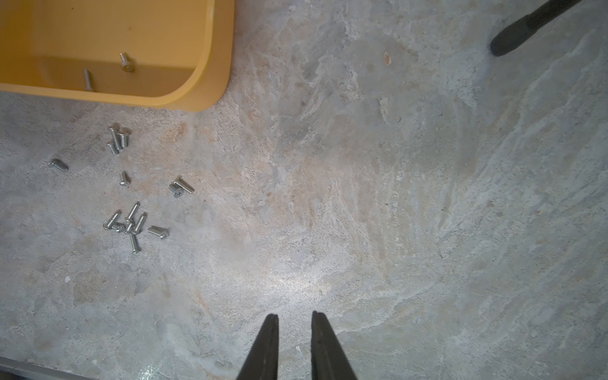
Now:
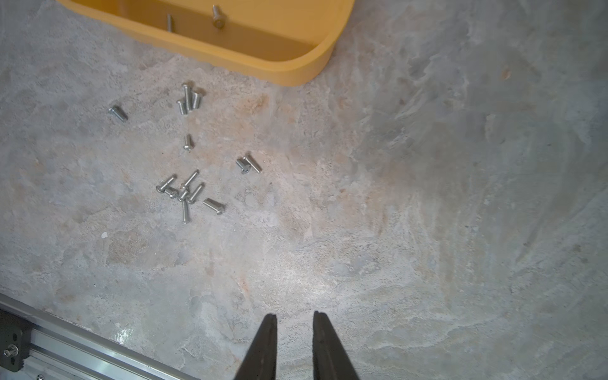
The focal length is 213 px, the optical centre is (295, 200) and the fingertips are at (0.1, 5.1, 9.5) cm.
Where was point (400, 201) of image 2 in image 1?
[322, 193]
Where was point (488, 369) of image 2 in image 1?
[439, 335]
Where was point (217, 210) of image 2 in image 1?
[161, 235]
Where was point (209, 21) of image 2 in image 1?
[120, 68]
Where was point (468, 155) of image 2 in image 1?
[372, 138]
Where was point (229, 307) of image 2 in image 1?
[191, 323]
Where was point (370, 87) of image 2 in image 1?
[273, 96]
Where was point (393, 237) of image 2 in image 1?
[324, 228]
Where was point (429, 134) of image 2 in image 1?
[333, 127]
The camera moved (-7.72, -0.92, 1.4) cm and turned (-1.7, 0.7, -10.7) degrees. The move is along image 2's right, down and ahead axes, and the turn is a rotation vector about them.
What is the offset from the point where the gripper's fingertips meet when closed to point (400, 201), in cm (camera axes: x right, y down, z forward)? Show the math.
Same point in image 1: (322, 193)
Lens distortion: small
Corrected for the turn = (322, 193) rotated by (1.7, -0.7, 10.7) degrees = (321, 192)
Parallax in x = 321 - 400 = -79 px
Pixels from centre = 321 - 295 = 26 px
Depth = (focal length × move right - pixels from centre × move ahead) / parallax = (213 × (-7.72) - 26 × 1.4) / (-79) = (-1644.36 - 36.4) / (-79) = -1680.76 / (-79) = 21.3 cm
Right of the camera = (x - centre x) × depth / focal length = (400 - 295) × 21.3 / 213 = 10.5 cm
Down from the camera = (y - centre y) × depth / focal length = (201 - 200) × 21.3 / 213 = 0.1 cm
Offset = (right, down, depth) - fingertips = (10.5, 0.1, 21.3) - (0.1, 5.1, 9.5) = (10.4, -5.0, 11.8) cm
Would closing now pinch that exact spot? no
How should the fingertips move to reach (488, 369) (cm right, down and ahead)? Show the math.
Same point in image 1: (439, 335)
Lens distortion: small
Corrected for the turn = (439, 335) rotated by (1.7, -0.7, 10.7) degrees = (406, 349)
Parallax in x = 406 - 488 = -82 px
Pixels from centre = 406 - 295 = 111 px
Depth = (focal length × move right - pixels from centre × move ahead) / parallax = (213 × (-7.72) - 111 × 1.4) / (-82) = (-1644.36 - 155.4) / (-82) = -1799.76 / (-82) = 21.9 cm
Right of the camera ≈ 20.0 cm
Down from the camera ≈ 16.1 cm
Offset = (right, down, depth) - fingertips = (20.0, 16.1, 21.9) - (0.1, 5.1, 9.5) = (19.9, 11.0, 12.4) cm
Would closing now pinch that exact spot? no
